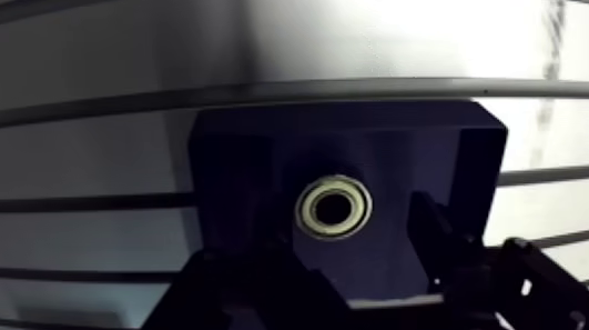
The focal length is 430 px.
Which object, the point at (524, 17) or the point at (99, 318), has more distance to the camera?
the point at (99, 318)
From where this photo was taken, how far away is the silver bearing at (334, 208)?
18 centimetres
what is the distance from camera to the point at (24, 313) minus the distance to the point at (329, 185)
6 centimetres
Check the photo: how much farther is the point at (32, 305) than the point at (249, 111)?
6 centimetres
